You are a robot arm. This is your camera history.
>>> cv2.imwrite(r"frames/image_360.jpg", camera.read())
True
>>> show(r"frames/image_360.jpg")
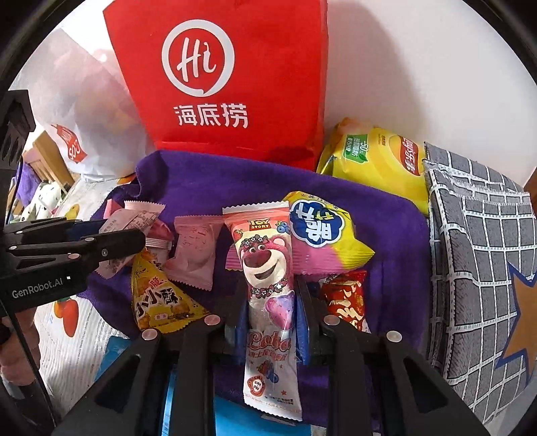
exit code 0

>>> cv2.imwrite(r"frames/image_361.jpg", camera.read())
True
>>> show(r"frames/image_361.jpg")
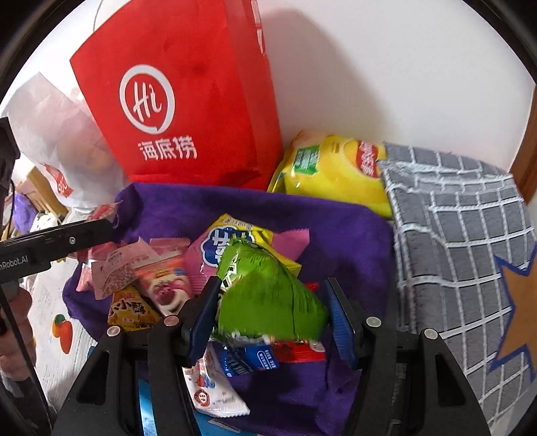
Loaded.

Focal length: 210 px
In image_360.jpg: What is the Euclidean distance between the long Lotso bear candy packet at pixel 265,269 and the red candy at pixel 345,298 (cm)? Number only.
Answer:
7.8
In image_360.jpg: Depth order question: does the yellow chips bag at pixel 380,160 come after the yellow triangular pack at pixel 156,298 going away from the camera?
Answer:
yes
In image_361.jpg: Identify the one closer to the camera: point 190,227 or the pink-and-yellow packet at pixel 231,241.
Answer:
pink-and-yellow packet at pixel 231,241
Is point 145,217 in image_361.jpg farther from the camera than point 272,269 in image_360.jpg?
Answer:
yes
